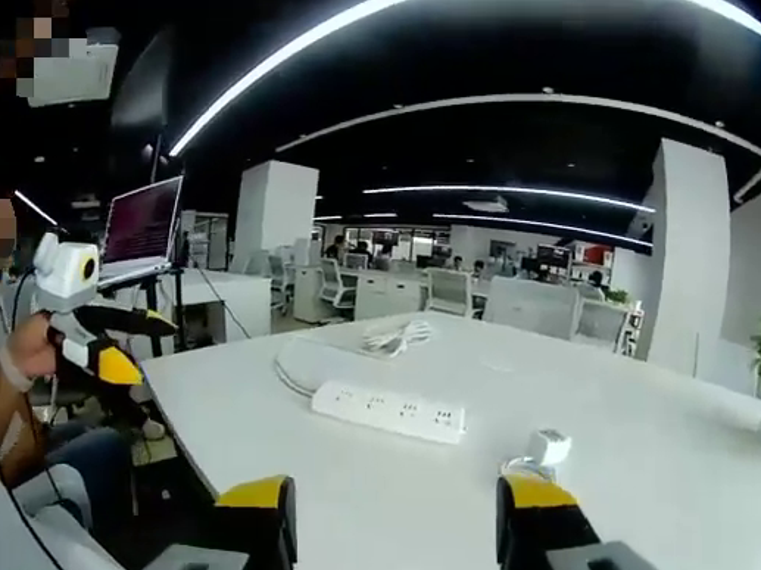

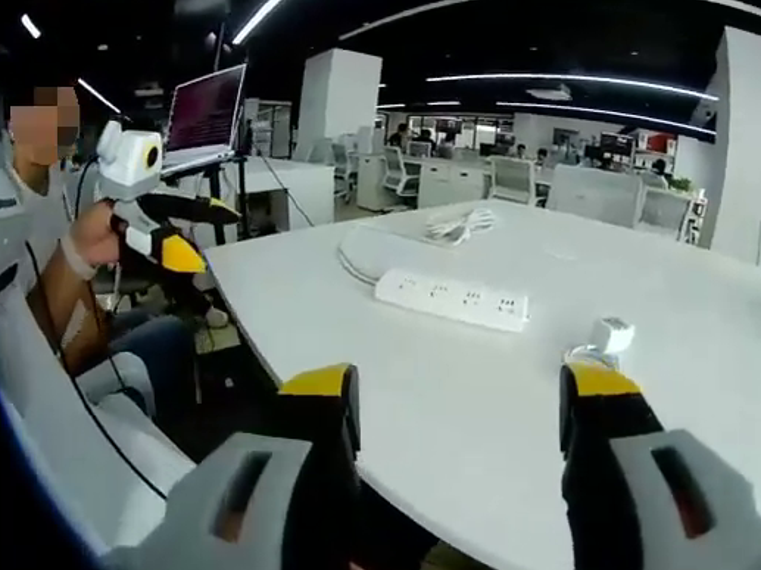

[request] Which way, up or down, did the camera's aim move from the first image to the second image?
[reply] Down
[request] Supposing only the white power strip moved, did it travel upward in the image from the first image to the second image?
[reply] Yes
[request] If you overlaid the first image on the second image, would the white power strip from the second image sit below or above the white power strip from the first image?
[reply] Above
